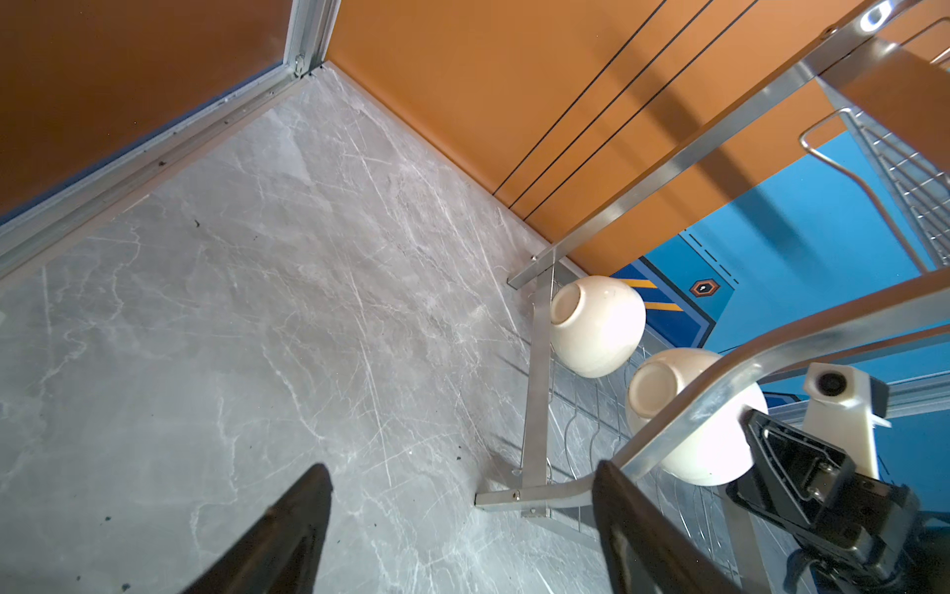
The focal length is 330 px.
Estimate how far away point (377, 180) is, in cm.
41.4
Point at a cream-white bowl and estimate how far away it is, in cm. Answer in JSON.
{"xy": [598, 312], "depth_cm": 35.0}
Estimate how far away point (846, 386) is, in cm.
28.1
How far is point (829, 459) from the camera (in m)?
0.254
